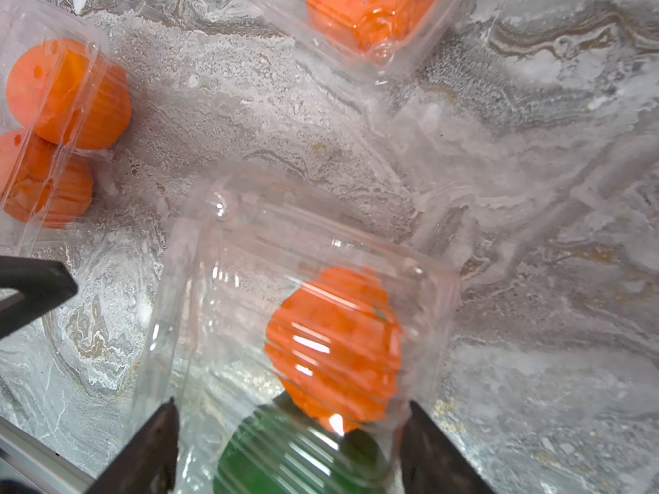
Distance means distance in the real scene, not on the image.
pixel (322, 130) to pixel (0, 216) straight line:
228 mm
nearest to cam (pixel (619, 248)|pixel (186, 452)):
pixel (619, 248)
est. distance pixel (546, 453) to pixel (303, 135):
200 mm
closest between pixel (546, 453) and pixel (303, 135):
pixel (546, 453)
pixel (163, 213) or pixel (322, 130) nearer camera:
pixel (322, 130)
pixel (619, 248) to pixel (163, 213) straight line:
273 mm
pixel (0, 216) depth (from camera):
201 mm
